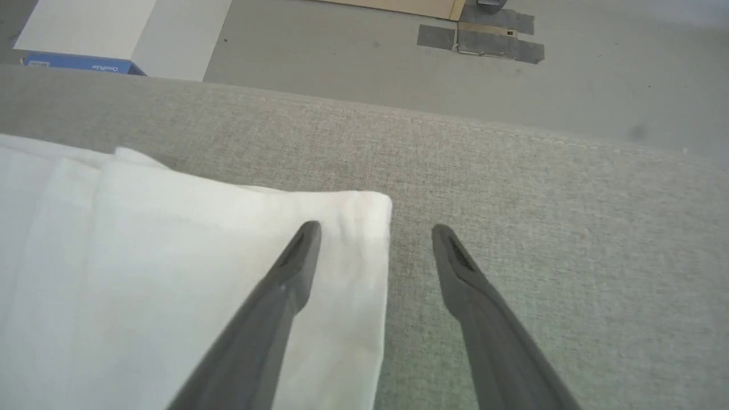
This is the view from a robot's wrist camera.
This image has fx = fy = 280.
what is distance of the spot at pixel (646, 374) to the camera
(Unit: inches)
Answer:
3.9
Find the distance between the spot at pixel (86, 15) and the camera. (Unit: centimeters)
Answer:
42.2
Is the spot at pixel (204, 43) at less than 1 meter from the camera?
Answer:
Yep.
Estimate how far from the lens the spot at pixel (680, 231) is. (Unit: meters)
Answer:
0.123
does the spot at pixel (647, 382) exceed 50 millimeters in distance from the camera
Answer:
Yep.
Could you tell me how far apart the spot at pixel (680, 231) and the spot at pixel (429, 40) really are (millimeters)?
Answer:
575
